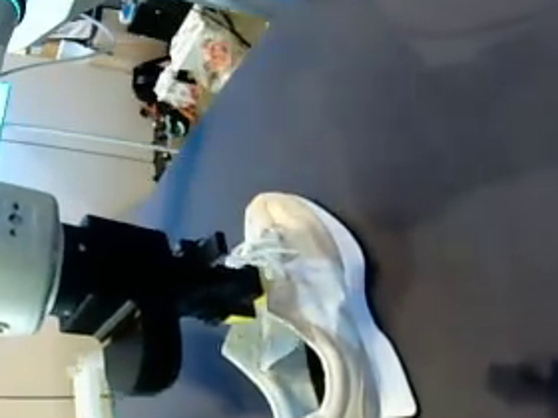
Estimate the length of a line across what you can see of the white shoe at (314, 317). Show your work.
True size ≈ 14.0 cm
Edge pixels: (222, 351), (366, 299)
Apparent size = √((366 − 222)² + (351 − 299)²) = 153 px
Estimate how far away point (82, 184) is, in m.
2.497
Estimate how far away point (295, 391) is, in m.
0.373
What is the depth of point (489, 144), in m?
0.285
